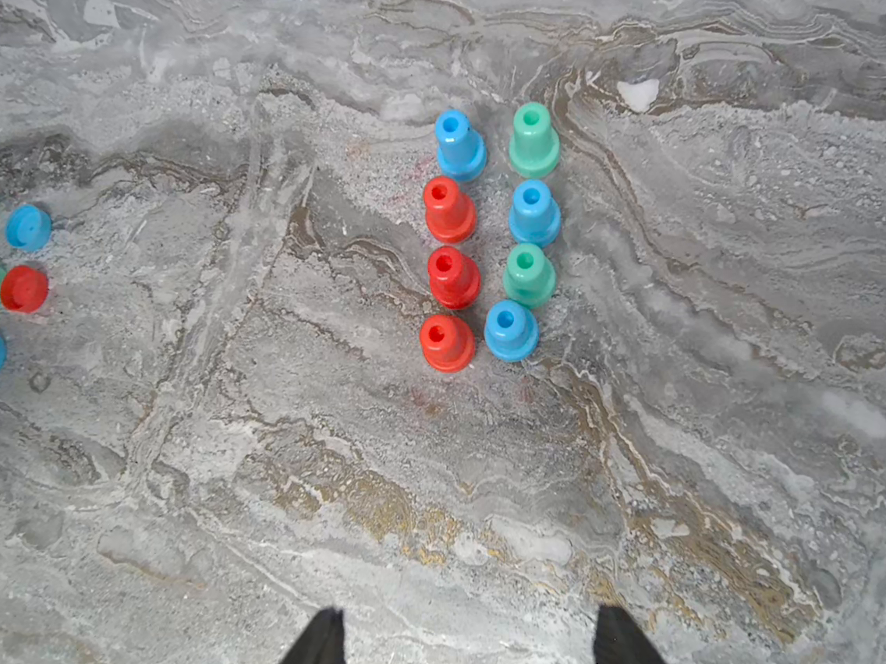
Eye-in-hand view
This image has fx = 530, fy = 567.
Q1. Can you say whether moving the gripper left would take it away from the round blue plastic cap at pixel (509,321)? (yes/no)
A1. Yes

Q2. To head to the small blue plastic stamp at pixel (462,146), should the round blue plastic cap at pixel (509,321) move down or up in the image?
A2. up

